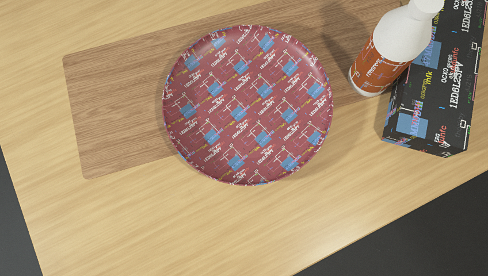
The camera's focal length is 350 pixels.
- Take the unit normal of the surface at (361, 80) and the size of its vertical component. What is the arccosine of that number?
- 90°
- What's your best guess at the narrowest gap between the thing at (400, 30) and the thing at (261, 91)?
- 38 mm
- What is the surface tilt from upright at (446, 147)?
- 1°
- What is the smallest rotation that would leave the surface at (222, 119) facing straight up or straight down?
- 0°
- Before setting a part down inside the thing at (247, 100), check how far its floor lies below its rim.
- 26 mm
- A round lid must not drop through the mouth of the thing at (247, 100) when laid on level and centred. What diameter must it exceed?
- 237 mm
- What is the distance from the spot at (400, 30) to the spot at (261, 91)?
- 207 mm
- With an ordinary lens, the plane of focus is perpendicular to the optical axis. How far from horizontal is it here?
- 15°
